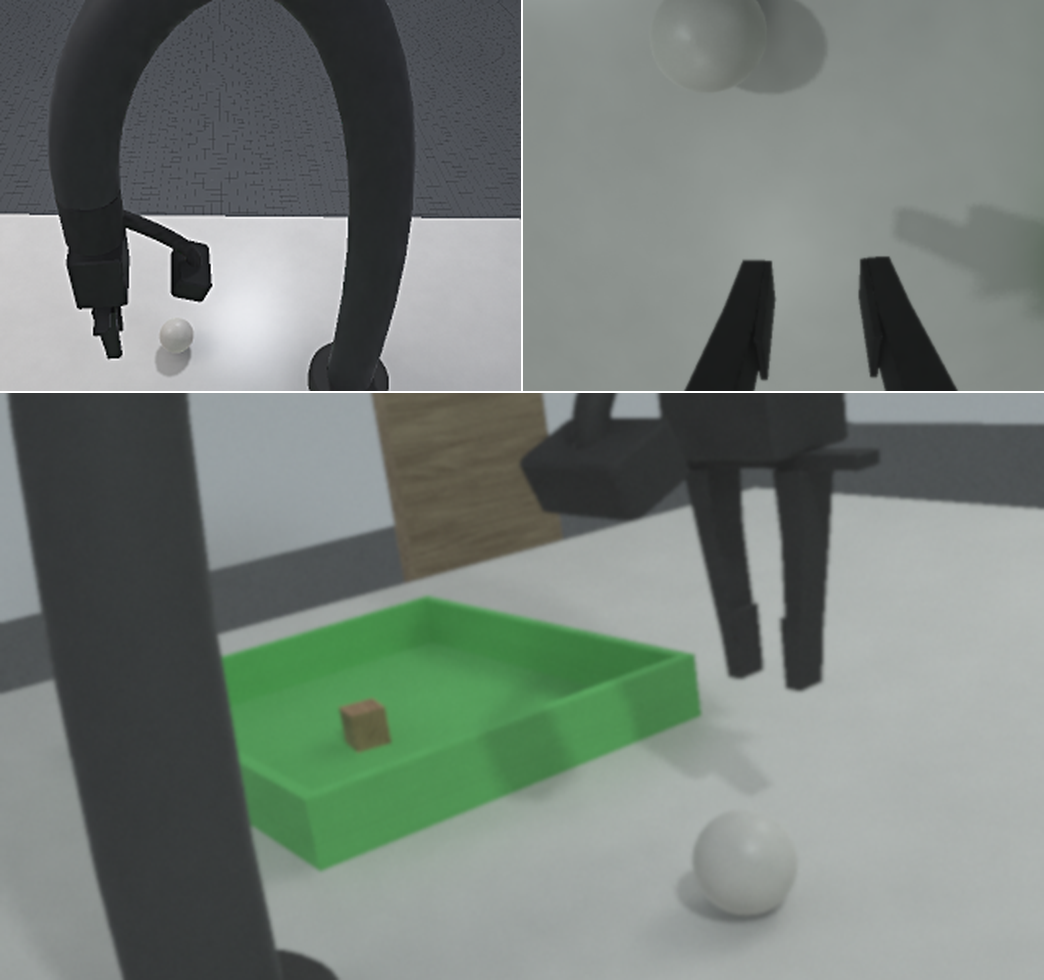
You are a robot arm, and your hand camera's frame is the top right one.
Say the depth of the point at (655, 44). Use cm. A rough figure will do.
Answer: 12
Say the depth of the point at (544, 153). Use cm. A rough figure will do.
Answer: 18
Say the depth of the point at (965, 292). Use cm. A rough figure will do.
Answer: 20
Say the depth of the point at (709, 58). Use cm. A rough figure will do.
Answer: 12
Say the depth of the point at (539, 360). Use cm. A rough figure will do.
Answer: 26
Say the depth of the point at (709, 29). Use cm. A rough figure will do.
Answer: 11
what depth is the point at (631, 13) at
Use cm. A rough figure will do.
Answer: 15
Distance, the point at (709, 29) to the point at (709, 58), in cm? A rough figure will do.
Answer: 1
